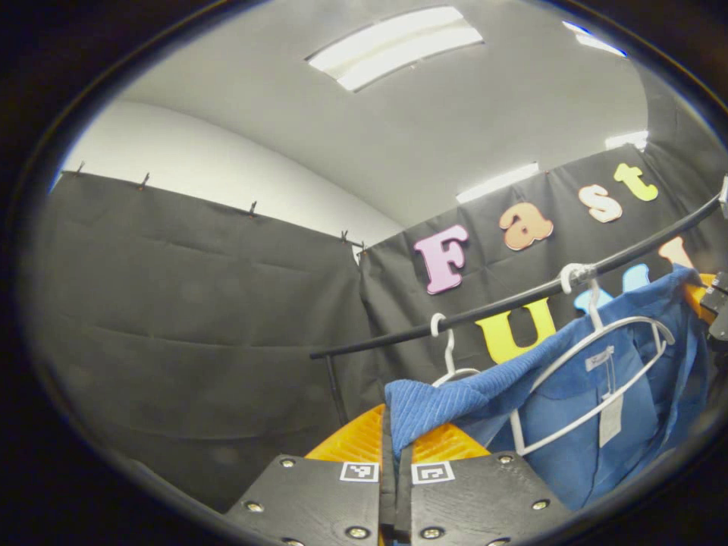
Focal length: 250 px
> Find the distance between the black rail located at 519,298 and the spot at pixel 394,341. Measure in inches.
7.9 inches
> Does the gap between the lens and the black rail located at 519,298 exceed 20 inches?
no
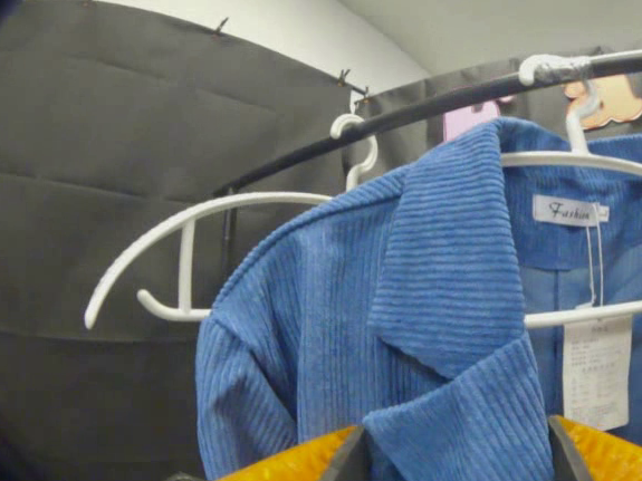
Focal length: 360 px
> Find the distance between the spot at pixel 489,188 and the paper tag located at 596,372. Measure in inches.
5.8 inches
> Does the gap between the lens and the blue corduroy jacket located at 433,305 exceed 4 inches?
yes
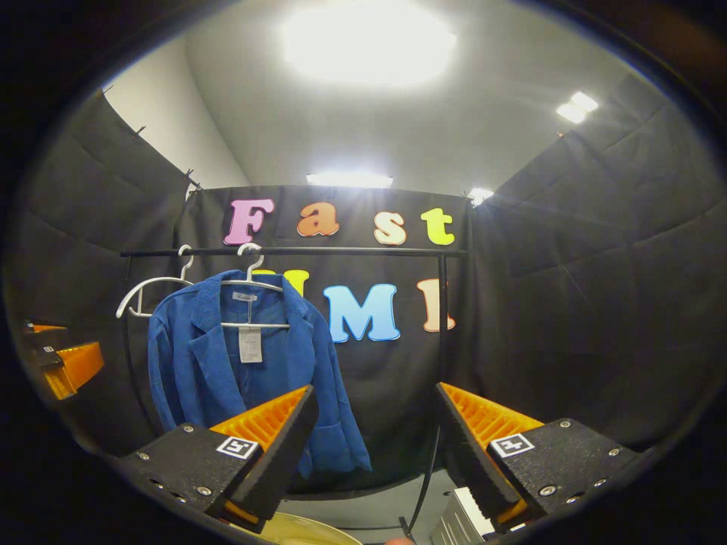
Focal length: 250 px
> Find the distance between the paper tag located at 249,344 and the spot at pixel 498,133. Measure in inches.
109.4 inches
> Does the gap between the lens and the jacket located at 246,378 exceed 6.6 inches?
yes
